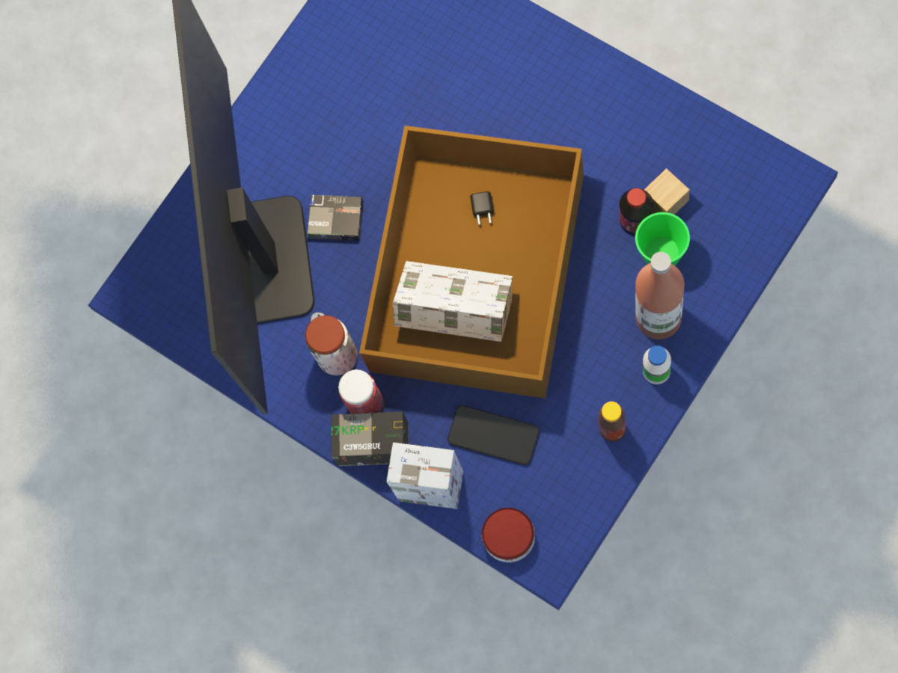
How far is the bottle seen at 656,365 from me, looking through this camera?
A. 5.38 m B. 9.79 m C. 2.95 m
C.
Looking at this photo, what's the depth of the phone seen at 493,434?
A. 1.64 m B. 3.03 m C. 0.89 m
B.
Work out how far pixel 270,535 is from the camera's viewpoint.
A. 3.68 m B. 6.52 m
A.
How far is the cube seen at 667,193 from me, looking through this camera?
A. 3.07 m B. 1.41 m C. 6.70 m D. 14.61 m
A.
whether pixel 484,650 is farther from the viewer than the jar seen at 331,345
A. Yes B. No
A.
is pixel 670,524 more distant from the lens than pixel 504,254
A. No B. Yes
B.
In this picture, how far from the camera is pixel 382,367?
A. 0.89 m B. 0.48 m C. 1.65 m D. 3.05 m
D.
